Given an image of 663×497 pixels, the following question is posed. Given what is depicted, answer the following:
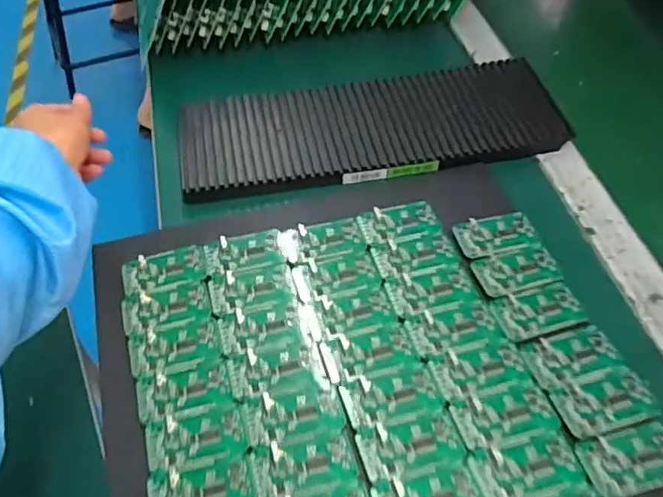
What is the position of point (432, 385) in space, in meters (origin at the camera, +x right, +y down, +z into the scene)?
(0.079, 0.109, 0.461)

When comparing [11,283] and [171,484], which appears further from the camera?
[171,484]

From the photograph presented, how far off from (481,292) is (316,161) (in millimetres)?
218

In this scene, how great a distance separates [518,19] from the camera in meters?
1.179

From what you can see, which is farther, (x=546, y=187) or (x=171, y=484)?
(x=546, y=187)

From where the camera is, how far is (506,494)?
40.6 centimetres

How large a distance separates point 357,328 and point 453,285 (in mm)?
97

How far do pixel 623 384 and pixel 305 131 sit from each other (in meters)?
0.388

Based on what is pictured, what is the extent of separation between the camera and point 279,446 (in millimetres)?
426

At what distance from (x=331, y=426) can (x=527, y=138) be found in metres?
0.381

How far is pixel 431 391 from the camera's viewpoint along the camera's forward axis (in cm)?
45.8

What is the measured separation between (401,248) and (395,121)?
174 mm

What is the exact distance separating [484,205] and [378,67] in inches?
10.29

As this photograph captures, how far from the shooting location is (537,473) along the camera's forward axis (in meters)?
0.416

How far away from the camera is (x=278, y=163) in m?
0.609

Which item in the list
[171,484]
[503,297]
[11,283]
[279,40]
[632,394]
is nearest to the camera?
[11,283]

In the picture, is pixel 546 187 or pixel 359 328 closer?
pixel 359 328

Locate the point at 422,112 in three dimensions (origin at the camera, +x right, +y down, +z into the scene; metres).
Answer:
(0.099, -0.150, 0.667)

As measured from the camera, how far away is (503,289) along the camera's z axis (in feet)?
1.705

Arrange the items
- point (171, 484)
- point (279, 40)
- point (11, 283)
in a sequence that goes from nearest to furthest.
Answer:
point (11, 283), point (171, 484), point (279, 40)

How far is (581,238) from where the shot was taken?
1.882 feet

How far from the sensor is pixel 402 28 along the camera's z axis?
30.99 inches

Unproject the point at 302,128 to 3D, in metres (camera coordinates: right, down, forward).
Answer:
(-0.032, -0.130, 0.644)
